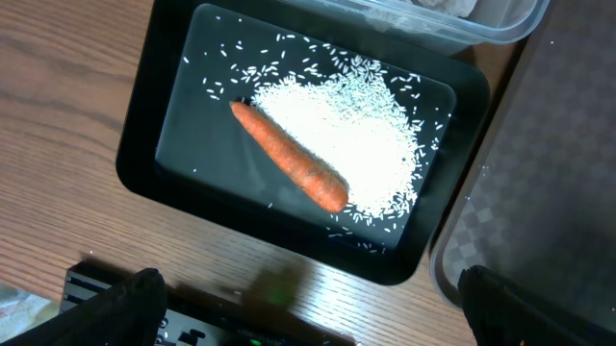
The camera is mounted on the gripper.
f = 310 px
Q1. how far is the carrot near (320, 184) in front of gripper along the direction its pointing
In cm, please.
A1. 16.5 centimetres from the fingertips.

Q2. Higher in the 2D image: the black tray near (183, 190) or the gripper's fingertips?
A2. In the 2D image, the black tray near (183, 190) appears higher than the gripper's fingertips.

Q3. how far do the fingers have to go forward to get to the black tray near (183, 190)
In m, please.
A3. Still 0.194 metres.

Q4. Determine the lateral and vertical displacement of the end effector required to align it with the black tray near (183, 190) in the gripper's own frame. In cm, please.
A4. It's 12.3 centimetres left and 7.6 centimetres down.

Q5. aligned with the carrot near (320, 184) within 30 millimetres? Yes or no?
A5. no

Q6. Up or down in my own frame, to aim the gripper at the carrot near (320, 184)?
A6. Shift down.

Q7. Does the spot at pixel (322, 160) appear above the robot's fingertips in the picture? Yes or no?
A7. Yes.

